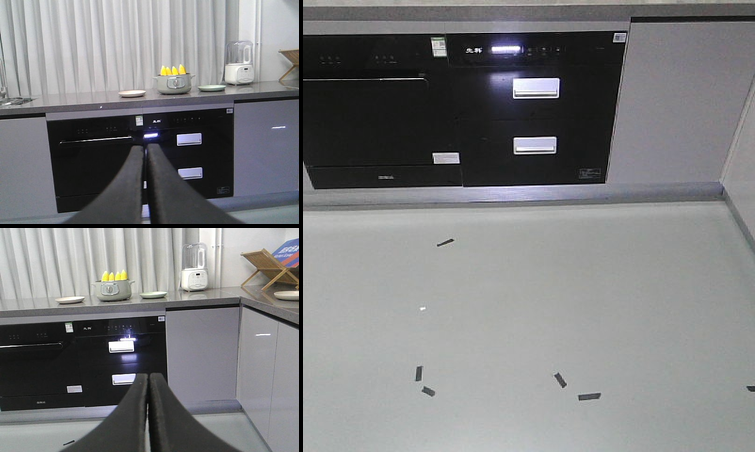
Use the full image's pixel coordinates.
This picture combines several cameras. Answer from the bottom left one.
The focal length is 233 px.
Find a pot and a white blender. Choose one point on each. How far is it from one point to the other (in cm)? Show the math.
Pot: at (112, 290), depth ≈ 150.7 cm
White blender: at (194, 268), depth ≈ 181.5 cm
Offset in the image plane ≈ 63.1 cm
Depth offset = 181.5 - 150.7 = 30.8 cm
Straight-line distance = sqrt(offset in the image plane^2 + depth offset^2) = sqrt(63.1^2 + 30.8^2) = 70.2 cm
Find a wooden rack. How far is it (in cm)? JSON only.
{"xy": [271, 268], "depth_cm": 165.7}
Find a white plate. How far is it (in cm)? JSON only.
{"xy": [287, 295], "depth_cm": 115.7}
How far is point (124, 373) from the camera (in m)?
1.581
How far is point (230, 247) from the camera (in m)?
1.940
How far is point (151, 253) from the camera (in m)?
1.913
